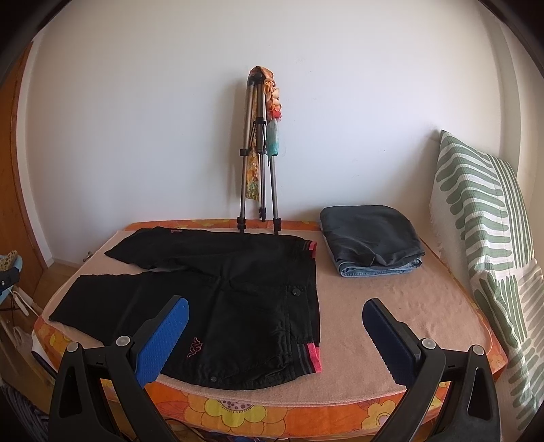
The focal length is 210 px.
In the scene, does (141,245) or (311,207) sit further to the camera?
(311,207)

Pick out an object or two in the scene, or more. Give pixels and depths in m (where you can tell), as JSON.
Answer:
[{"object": "bed", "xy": [348, 317], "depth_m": 0.357}, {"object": "striped pillow", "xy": [483, 217]}, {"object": "tripod", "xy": [261, 136], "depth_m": 0.545}]

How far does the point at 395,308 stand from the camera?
365mm

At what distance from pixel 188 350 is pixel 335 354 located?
9.30 inches

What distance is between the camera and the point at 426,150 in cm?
57.6

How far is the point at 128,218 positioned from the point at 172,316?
2.981 ft

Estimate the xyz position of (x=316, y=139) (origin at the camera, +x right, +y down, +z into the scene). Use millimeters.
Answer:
(134, -303, 606)

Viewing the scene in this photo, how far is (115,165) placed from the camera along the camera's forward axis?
0.65 metres

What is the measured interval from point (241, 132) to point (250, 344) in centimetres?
59.1

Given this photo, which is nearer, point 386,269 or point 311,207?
point 386,269

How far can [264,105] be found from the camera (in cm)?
48.0

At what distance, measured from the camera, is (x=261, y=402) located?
0.22 m

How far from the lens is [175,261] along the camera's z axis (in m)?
0.48

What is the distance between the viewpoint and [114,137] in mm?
590

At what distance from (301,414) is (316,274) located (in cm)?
31.5

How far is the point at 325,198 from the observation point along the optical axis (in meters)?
0.70

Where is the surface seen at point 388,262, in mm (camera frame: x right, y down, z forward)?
(264, 64, 432)

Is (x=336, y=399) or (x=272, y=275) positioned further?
(x=272, y=275)
